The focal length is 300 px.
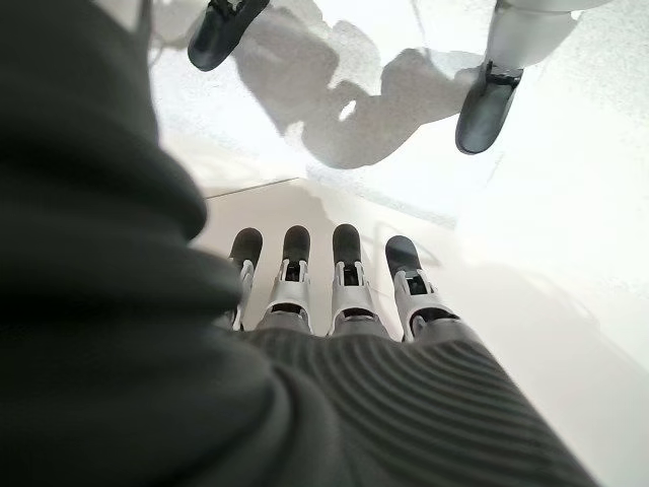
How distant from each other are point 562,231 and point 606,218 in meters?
0.063

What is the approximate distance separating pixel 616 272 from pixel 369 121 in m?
0.447

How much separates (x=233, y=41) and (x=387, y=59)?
0.249m

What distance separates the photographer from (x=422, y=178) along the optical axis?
1.596ft

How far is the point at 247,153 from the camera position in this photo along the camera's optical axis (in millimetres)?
539

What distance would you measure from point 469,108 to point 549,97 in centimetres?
11.6

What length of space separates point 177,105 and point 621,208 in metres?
0.742

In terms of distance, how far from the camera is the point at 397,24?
44.8 cm

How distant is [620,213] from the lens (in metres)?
0.435

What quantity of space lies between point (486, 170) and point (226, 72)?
18.23 inches

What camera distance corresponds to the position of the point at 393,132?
0.483 m

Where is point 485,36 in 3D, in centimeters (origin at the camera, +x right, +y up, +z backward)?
(26.6, 29.8, -42.1)

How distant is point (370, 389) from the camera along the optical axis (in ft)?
0.198

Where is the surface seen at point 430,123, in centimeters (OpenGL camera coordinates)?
(20.7, 19.2, -46.9)

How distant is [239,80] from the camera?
20.62 inches

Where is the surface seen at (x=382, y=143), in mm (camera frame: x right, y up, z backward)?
(139, 167, -490)

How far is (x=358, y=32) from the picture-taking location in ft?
1.524

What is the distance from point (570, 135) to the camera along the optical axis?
43.3 centimetres
